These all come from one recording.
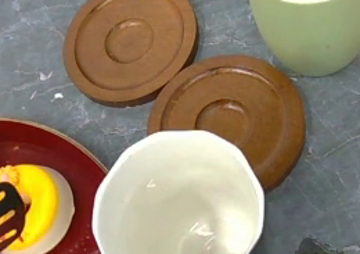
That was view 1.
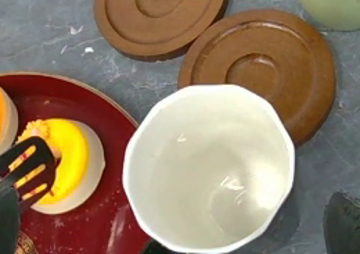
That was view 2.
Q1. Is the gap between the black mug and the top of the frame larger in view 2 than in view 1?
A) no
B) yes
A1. A) no

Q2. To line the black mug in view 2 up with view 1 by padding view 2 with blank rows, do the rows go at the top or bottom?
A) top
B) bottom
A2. A) top

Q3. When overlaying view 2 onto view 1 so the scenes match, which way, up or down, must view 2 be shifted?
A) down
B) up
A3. A) down

